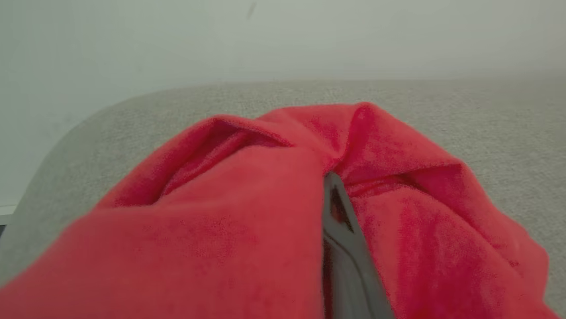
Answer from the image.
What's the depth of the spot at pixel x=42, y=72 in this frame?
Options: 65.3 inches | 30.0 inches | 13.8 inches
Answer:
13.8 inches
I want to know how far the spot at pixel x=108, y=31 is from the camera.
Options: 7.3 inches | 4.1 inches | 13.0 inches | 23.1 inches
Answer:
13.0 inches
Find the distance between the spot at pixel x=370, y=55 and the camera.
Options: 15.0 inches | 63.4 inches | 30.8 inches | 130.4 inches
Answer:
15.0 inches
